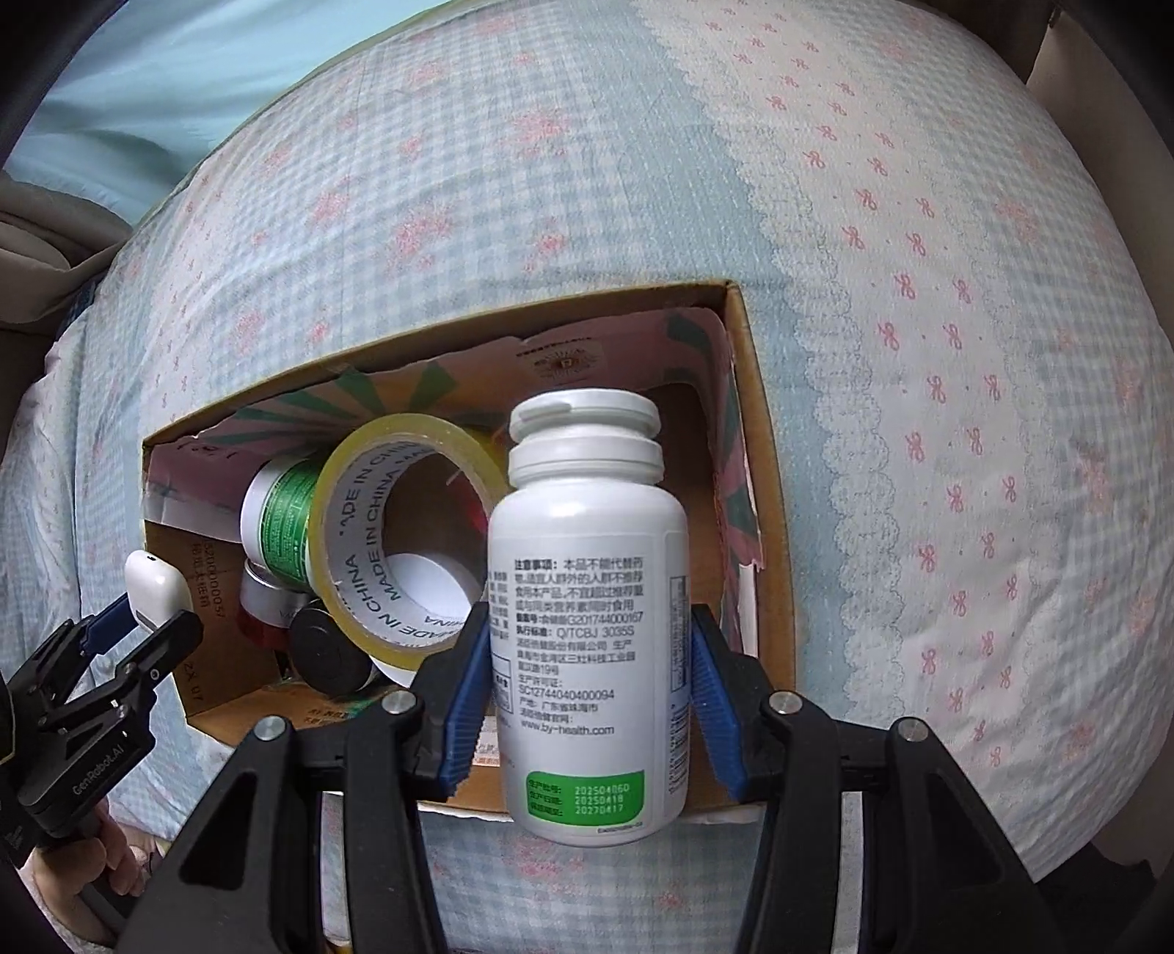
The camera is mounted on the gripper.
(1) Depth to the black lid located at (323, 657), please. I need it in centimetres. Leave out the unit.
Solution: 19.8
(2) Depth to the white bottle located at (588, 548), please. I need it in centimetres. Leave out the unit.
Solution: 8.4
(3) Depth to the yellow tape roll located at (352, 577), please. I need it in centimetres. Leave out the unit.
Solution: 17.0
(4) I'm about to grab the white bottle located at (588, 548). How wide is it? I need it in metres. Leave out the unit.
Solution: 0.042
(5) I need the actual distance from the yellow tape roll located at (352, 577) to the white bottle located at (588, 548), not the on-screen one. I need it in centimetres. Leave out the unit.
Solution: 13.4
